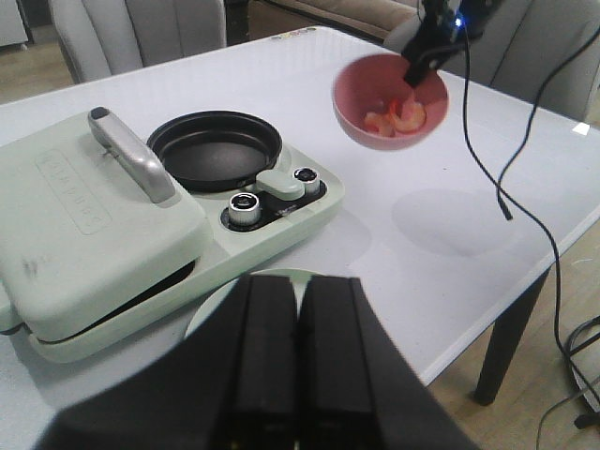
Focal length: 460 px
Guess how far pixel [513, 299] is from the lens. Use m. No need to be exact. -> 0.50m.
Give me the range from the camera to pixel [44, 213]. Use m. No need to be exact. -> 0.42m.
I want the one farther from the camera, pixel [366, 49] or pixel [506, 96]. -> Pixel [366, 49].
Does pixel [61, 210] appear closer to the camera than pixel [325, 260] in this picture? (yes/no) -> Yes.
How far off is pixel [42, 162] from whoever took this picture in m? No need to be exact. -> 0.47m.
